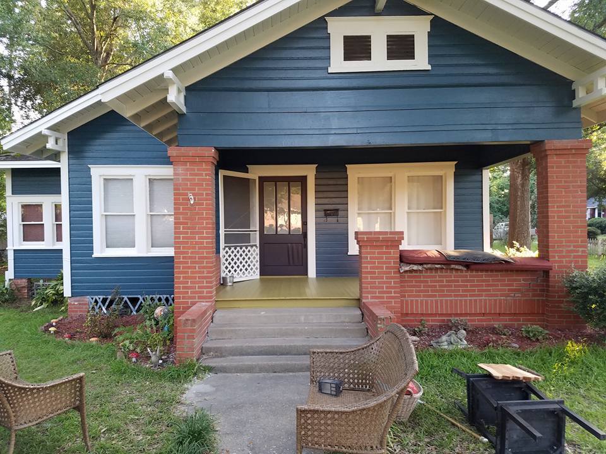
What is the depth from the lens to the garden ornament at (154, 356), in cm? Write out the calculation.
Edge pixels: (150, 348), (152, 366)
Actual size across the view ≈ 23.2 cm
Size in the image = √((152 − 150)² + (366 − 348)²) = 18 px
Focal length ≈ 330 px
Depth = focal length × actual size / size in the image = 330 × 23.2 / 18 = 425.3 cm
